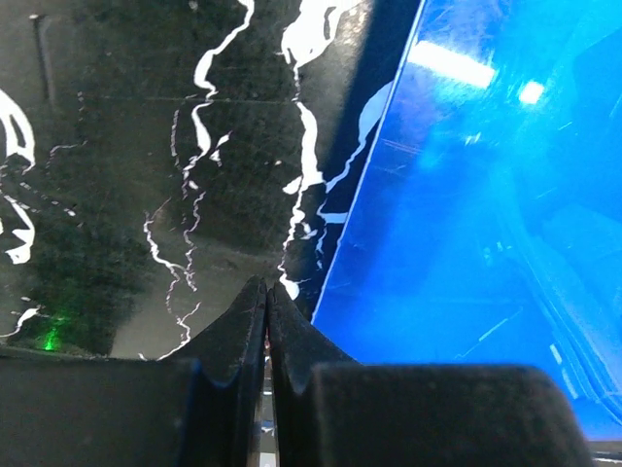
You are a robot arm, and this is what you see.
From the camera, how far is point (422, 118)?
The camera is separated from point (422, 118) by 12.1 centimetres.
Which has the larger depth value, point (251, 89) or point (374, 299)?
In this photo, of point (251, 89) and point (374, 299), the more distant one is point (374, 299).
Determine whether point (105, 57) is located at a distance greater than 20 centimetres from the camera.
no
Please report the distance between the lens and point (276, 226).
The camera is separated from point (276, 226) by 14.8 centimetres.
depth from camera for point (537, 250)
Judging by eye, point (537, 250) is 16.1 centimetres from the camera.
